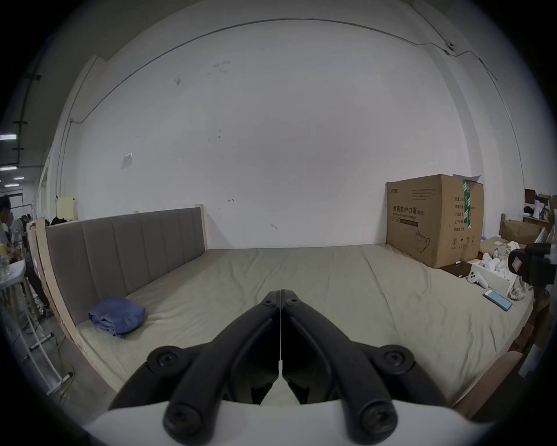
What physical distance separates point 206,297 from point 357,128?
1.506 metres

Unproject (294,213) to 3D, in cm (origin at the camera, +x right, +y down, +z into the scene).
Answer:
(11.5, -7.6, 124.0)

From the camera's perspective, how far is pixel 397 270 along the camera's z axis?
67.1cm

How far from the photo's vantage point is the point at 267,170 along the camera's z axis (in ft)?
3.991

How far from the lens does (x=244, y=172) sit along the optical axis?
1232 mm

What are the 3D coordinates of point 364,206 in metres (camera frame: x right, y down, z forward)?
(0.678, -0.135, 1.185)

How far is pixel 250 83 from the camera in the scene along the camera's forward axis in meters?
1.121

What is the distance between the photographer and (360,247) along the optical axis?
1118 mm

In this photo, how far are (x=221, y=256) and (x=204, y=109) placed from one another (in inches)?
51.26

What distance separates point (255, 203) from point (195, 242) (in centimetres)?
54.2

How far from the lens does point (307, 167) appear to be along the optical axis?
118.8 cm

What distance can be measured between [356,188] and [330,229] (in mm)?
381

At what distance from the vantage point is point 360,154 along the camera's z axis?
113.5cm

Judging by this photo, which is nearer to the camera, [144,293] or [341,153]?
[144,293]

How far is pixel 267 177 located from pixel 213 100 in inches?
36.82

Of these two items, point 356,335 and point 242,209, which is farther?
point 242,209

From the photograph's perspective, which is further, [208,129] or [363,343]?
[208,129]

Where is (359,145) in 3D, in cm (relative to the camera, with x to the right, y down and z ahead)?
(64.3, -62.3, 112.4)

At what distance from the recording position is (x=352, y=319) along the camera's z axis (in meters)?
0.405

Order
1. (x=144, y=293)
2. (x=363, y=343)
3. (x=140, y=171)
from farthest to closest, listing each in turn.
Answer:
(x=140, y=171) → (x=144, y=293) → (x=363, y=343)

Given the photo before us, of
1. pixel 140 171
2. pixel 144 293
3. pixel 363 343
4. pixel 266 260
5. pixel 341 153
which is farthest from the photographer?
pixel 140 171

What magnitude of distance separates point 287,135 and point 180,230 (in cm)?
104.1

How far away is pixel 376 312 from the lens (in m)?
0.415
